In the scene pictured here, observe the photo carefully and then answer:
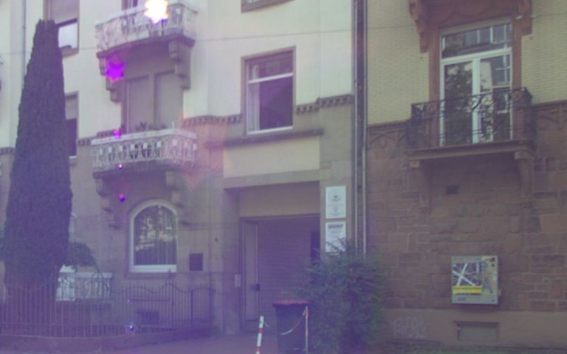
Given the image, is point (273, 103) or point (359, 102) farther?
point (273, 103)

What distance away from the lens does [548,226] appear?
16.8 metres

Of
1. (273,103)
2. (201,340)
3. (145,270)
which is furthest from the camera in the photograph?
(273,103)

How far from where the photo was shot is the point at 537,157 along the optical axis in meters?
17.1

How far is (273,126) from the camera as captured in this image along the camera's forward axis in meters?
23.0

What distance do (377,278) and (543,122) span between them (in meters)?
4.55

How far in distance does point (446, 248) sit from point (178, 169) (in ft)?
22.6

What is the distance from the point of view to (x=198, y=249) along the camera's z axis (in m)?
19.9

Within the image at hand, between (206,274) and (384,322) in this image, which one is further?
(206,274)

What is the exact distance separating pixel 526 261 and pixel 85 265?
33.6ft

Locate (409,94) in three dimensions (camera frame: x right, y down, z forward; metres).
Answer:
(2.77, -1.81, 18.38)

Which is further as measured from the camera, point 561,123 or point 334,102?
point 334,102

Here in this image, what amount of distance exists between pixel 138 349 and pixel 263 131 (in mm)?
8866

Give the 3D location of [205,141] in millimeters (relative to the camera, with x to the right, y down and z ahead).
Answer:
(-2136, -945, 20247)

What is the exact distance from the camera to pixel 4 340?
1510 centimetres

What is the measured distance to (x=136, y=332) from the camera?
17.2m

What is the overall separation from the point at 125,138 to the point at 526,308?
10484 mm

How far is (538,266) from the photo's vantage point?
661 inches

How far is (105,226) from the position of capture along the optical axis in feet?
70.2

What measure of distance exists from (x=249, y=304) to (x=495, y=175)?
23.9 ft

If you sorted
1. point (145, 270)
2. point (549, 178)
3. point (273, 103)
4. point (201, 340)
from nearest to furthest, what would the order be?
1. point (549, 178)
2. point (201, 340)
3. point (145, 270)
4. point (273, 103)

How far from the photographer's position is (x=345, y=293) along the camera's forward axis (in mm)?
15977

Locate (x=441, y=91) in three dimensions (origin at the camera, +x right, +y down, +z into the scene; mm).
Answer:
(3443, -1846, 18327)
